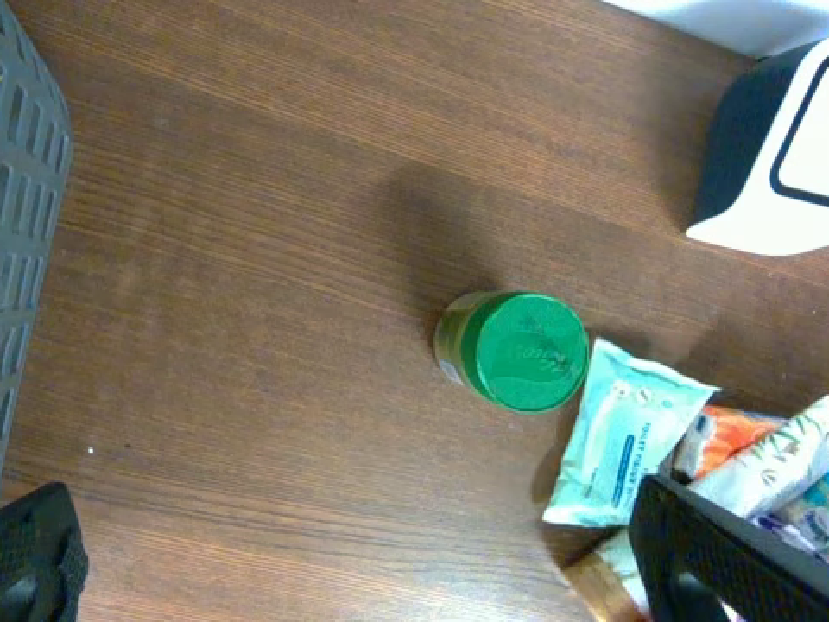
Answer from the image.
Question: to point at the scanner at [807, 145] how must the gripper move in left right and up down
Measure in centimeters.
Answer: 27.4 to the right, 1.4 up

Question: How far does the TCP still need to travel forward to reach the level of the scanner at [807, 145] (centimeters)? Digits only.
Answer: 27.9

